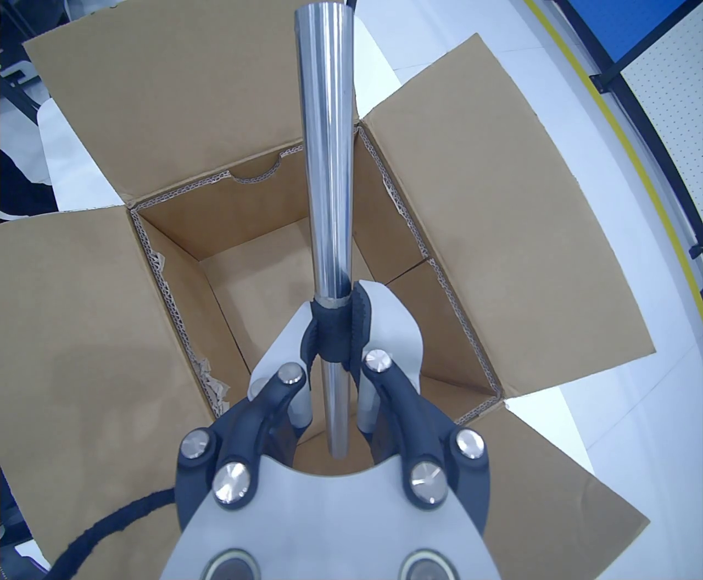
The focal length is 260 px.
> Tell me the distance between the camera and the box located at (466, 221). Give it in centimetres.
23.0cm
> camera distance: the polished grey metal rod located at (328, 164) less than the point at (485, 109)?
Yep
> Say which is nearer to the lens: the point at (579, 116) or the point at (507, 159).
The point at (507, 159)
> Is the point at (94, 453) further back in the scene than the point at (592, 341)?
Nope
